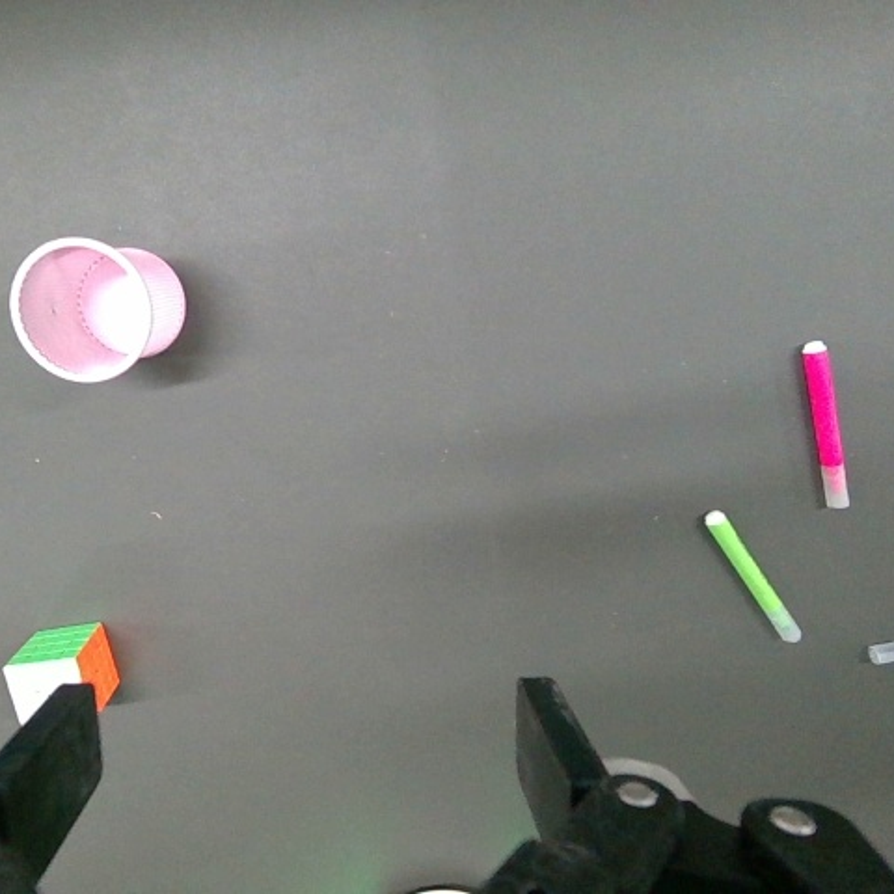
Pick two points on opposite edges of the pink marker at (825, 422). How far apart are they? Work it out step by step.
Real size ≈ 13.3 cm
Opposite edges: (814, 341), (838, 507)
Size in the image = sqrt((838 - 814)^2 + (507 - 341)^2) = 168 px
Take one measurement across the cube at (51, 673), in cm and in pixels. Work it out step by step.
Real size ≈ 8.3 cm
Opposite edges: (7, 681), (113, 663)
Size in the image = sqrt((113 - 7)^2 + (681 - 663)^2) = 108 px
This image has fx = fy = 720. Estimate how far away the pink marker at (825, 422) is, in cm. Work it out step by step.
Depth = focal length * real size / size in the image = 720 * 13.3 / 168 = 57.0 cm
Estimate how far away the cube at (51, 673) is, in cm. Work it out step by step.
Depth = focal length * real size / size in the image = 720 * 8.3 / 108 = 55.3 cm
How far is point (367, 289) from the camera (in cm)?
53.4
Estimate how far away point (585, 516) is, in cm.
57.1
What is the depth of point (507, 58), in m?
0.49
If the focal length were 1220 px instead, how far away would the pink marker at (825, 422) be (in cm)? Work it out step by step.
Depth = focal length * real size / size in the image = 1220 * 13.3 / 168 = 96.6 cm
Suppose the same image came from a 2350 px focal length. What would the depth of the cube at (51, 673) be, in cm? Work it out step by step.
Depth = focal length * real size / size in the image = 2350 * 8.3 / 108 = 180.6 cm
